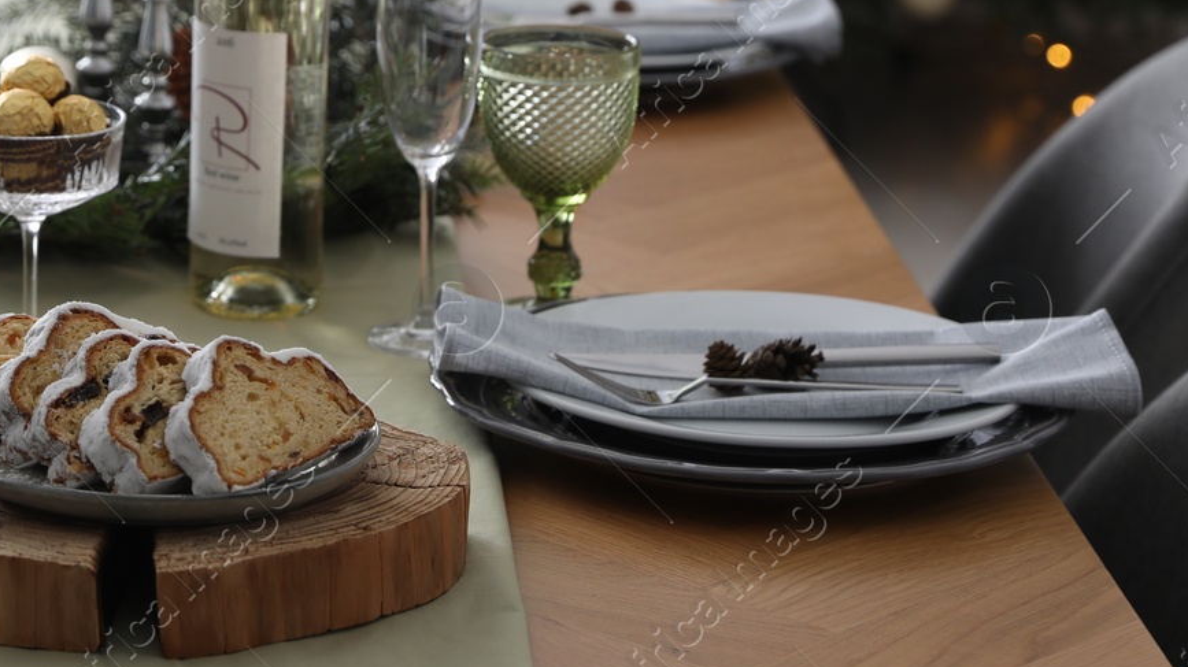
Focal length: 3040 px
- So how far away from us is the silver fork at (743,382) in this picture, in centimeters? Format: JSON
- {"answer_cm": 151.4}
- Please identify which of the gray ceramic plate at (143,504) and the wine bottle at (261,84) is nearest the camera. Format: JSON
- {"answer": "gray ceramic plate"}
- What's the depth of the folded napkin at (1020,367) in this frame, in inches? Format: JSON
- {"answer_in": 59.7}
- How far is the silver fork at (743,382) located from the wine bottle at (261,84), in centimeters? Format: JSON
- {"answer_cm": 30.1}
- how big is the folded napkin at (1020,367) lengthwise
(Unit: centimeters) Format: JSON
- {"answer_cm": 34.8}
